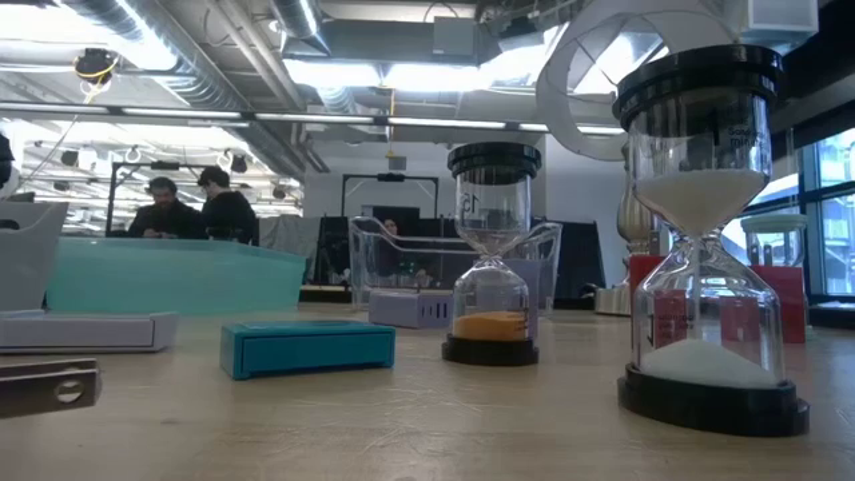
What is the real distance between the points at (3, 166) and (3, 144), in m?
0.02
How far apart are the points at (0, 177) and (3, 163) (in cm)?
1.3
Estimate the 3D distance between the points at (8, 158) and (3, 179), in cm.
2.1
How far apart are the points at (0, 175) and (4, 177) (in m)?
0.004
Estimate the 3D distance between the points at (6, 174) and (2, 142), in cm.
3.0
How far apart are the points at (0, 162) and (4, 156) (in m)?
0.008
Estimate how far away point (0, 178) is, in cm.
40.6
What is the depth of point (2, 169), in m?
0.41
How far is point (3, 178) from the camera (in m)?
0.41
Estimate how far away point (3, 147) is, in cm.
40.5
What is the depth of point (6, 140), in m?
0.41
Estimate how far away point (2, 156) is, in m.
0.40
